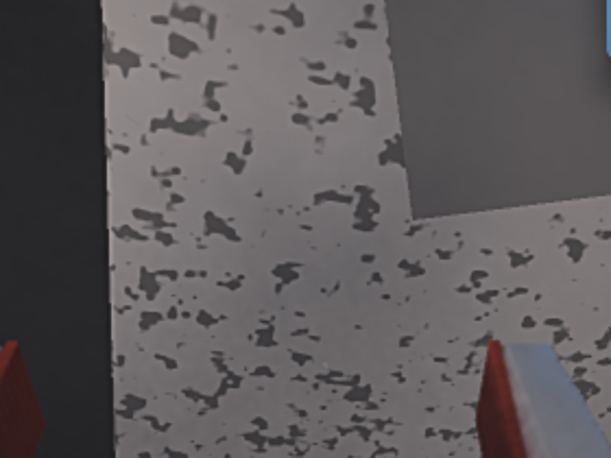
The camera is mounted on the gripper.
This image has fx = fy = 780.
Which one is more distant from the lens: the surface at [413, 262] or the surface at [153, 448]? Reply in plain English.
My answer is the surface at [153, 448].
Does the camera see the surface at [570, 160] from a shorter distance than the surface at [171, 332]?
Yep.
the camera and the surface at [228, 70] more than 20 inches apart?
Nope.
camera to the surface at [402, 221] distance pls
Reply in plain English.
Approximately 11 inches.
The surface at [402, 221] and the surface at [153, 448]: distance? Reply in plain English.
Straight line: 7 inches.
